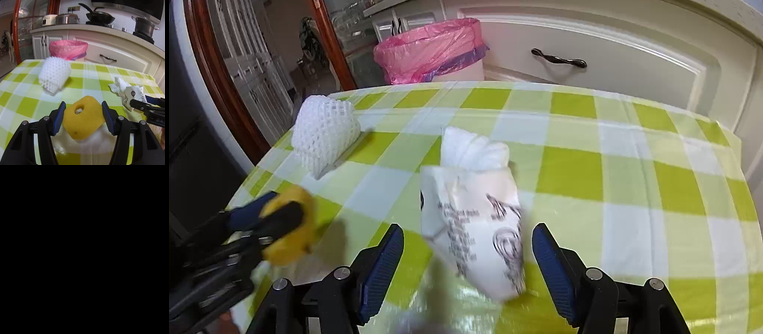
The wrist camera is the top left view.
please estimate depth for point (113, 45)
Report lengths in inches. Roughly 17.8 in.
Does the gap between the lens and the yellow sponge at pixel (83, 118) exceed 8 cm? Yes.
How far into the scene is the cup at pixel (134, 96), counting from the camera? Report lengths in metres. Roughly 0.157 m.
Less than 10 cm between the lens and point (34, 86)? No.
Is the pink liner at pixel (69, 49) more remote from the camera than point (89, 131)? Yes.
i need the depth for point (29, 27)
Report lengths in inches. Roughly 33.3 in.
